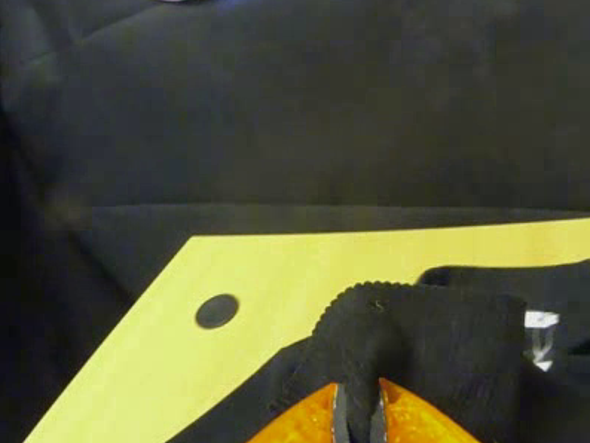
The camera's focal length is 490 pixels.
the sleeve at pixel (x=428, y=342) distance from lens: 14.9 centimeters
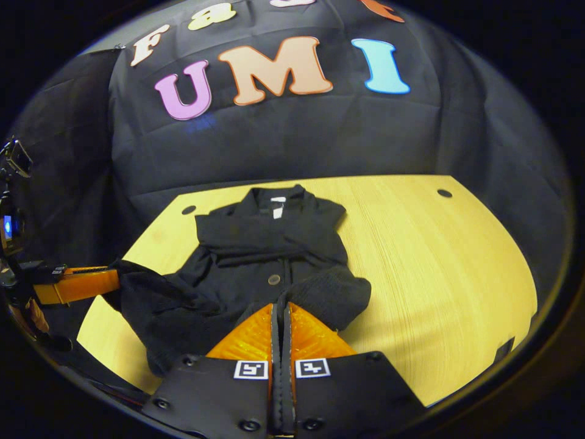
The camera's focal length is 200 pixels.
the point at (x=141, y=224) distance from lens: 93.1 centimeters
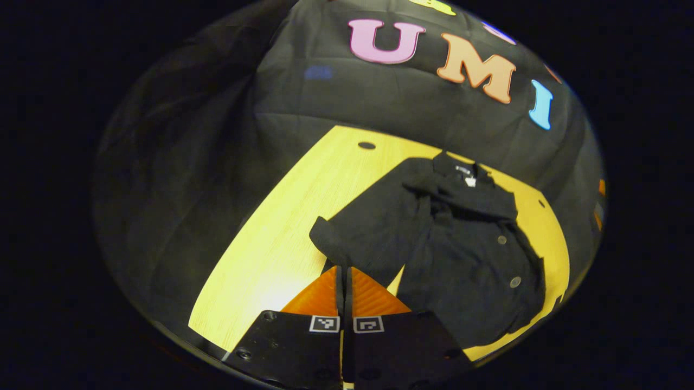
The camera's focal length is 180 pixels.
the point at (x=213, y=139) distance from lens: 43.2 centimeters
